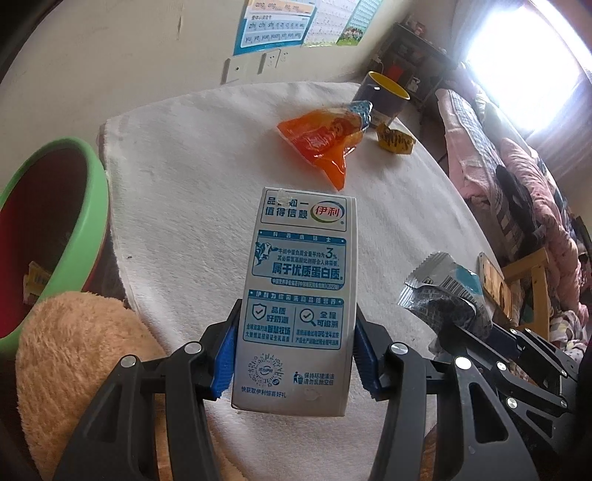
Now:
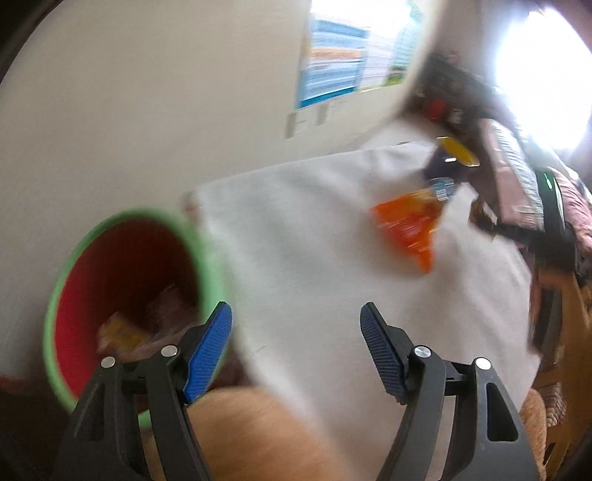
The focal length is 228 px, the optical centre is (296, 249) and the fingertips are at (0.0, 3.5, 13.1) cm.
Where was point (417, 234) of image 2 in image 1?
[325, 146]
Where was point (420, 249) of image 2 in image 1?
[328, 162]
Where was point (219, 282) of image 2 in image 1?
[100, 196]
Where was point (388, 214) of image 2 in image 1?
[294, 128]
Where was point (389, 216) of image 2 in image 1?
[295, 130]
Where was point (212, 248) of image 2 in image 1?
[105, 168]
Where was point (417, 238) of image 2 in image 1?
[324, 150]
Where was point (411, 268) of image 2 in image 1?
[317, 183]
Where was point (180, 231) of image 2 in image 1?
[82, 157]
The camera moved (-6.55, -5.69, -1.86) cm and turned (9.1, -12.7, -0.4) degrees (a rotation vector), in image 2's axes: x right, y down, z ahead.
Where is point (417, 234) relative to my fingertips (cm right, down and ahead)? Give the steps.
In image 1: (325, 146)
Lens distortion: too large to triangulate
Estimated depth ~ 25.4 cm
Right of the camera ~ 15.2 cm
Down from the camera ~ -1.9 cm
From the fingertips = (right, down, depth) - fingertips = (15.2, -1.9, 25.4) - (0.0, 3.5, 13.1) = (15.2, -5.4, 12.3) cm
Between the fingers? no
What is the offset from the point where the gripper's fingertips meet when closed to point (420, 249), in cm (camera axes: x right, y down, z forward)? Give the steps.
In image 1: (328, 162)
Lens distortion: too large to triangulate
Estimated depth ~ 25.1 cm
Right of the camera ~ 15.3 cm
Down from the camera ~ 0.0 cm
From the fingertips = (right, down, depth) - fingertips = (15.3, 0.0, 25.1) - (0.0, 3.5, 13.1) = (15.3, -3.5, 12.0) cm
Between the fingers? no
